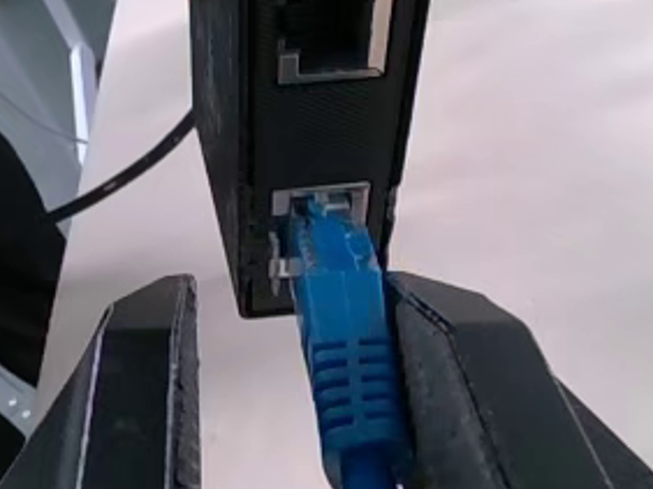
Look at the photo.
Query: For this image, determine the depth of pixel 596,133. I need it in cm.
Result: 32.7 cm
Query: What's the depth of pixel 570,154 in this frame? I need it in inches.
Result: 12.8 in
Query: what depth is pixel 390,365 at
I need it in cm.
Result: 8.9 cm
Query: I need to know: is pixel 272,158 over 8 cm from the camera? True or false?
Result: true
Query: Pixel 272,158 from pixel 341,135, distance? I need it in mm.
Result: 8 mm
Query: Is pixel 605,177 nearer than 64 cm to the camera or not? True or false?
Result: true
